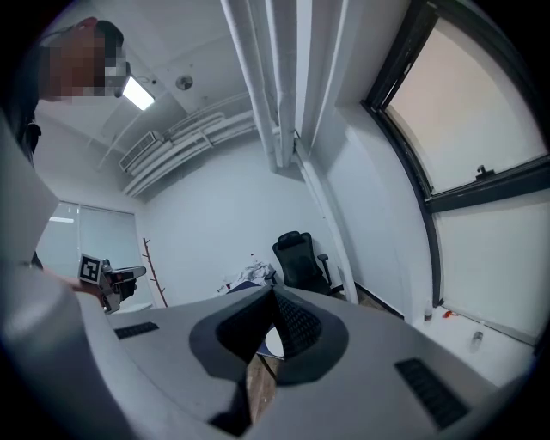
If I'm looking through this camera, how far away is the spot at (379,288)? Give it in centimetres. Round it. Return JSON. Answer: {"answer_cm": 97}
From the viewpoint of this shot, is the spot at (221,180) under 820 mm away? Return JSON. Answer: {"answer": false}
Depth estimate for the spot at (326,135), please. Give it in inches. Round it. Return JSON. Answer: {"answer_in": 40}
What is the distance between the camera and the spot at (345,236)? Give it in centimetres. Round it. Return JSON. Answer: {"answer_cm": 149}
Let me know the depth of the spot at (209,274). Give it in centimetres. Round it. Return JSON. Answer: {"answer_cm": 175}
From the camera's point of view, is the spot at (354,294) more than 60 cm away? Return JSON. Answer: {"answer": true}
